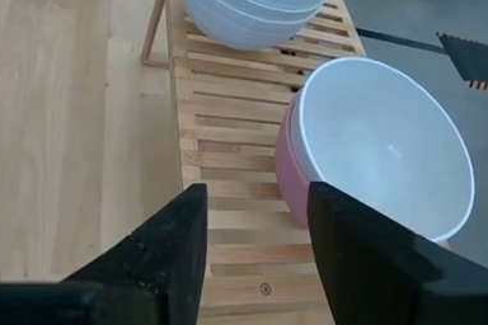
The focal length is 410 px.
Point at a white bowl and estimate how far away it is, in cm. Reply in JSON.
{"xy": [238, 29], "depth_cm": 38.8}
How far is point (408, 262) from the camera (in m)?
0.063
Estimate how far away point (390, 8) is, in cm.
275.3
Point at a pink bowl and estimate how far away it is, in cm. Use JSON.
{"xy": [292, 182], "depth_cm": 29.2}
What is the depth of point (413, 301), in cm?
5.9
